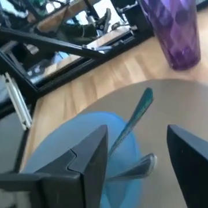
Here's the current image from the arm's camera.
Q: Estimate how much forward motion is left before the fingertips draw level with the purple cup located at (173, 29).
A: 22.9 cm
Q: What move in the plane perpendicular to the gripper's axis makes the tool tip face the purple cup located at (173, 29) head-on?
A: 7.0 cm to the right, 6.0 cm up
